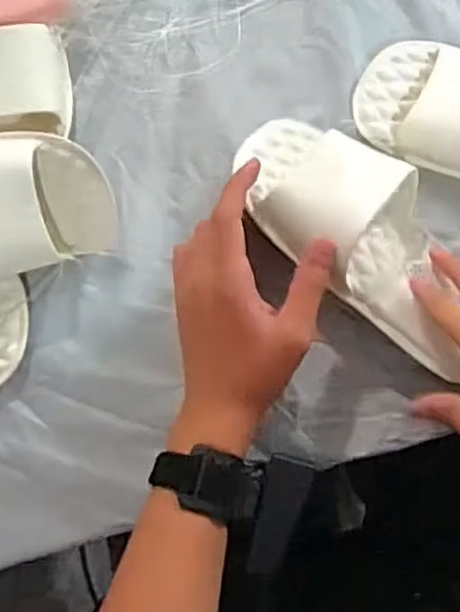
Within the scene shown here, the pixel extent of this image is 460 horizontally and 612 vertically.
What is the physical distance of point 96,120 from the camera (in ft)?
1.741

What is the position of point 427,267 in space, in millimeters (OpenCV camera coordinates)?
(136, -27, 458)

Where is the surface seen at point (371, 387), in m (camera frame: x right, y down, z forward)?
(0.100, 0.056, 0.479)

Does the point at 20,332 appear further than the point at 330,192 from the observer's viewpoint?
Yes

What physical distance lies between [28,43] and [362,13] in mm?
264

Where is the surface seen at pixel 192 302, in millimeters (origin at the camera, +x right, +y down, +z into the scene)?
(-24, -4, 456)

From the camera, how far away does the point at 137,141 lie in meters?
0.525

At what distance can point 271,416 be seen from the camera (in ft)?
1.577

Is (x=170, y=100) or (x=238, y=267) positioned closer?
(x=238, y=267)

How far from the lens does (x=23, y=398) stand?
1.661 feet

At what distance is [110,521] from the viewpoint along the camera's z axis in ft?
1.617

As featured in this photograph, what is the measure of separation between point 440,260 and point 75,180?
0.258m

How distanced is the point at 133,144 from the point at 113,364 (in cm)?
16.8

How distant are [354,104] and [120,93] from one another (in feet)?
0.613

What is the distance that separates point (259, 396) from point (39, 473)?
173 mm

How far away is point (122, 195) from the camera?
0.522 metres

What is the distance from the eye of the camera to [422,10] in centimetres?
51.0

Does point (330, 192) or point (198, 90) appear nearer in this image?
point (330, 192)

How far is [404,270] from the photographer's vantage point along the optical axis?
459 mm

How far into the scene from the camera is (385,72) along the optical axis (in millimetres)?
489

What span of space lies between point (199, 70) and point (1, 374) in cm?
27.4
